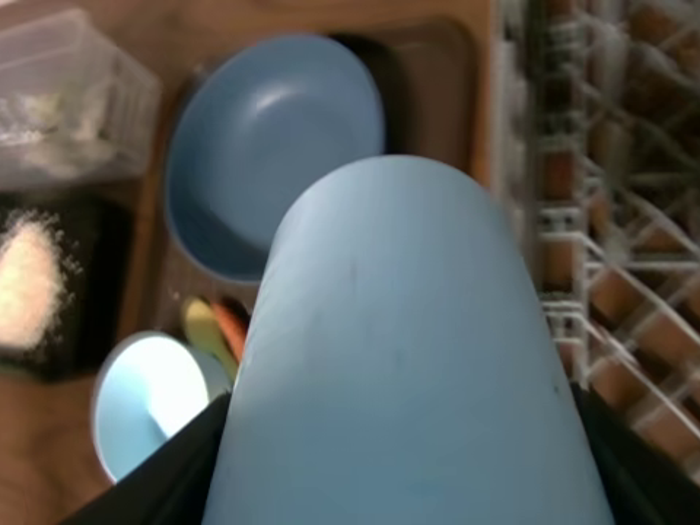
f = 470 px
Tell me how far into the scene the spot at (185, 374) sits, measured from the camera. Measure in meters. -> That's 0.412 meters.
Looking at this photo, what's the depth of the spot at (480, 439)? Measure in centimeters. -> It's 6.9 centimeters away.
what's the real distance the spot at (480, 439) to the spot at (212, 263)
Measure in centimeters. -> Straight line: 34.2 centimeters.
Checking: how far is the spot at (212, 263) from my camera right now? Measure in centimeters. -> 38.6 centimeters, roughly.
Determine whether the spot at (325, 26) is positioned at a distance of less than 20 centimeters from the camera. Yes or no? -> No.
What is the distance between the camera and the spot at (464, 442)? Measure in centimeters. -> The depth is 6.9 centimeters.
